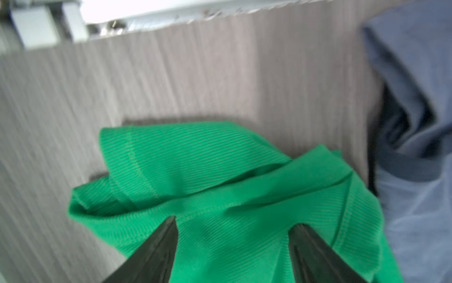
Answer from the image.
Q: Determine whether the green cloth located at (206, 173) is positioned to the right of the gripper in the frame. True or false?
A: False
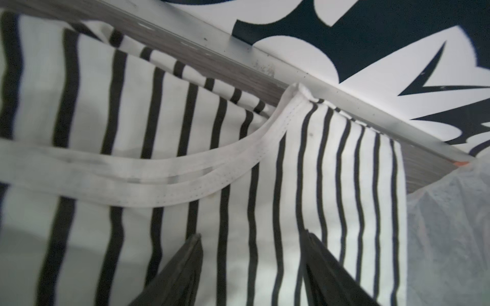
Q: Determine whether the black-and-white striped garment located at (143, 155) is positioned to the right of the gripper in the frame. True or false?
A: False
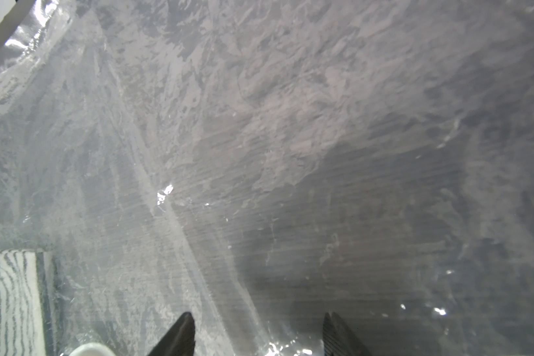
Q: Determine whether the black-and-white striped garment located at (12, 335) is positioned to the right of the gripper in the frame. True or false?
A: False
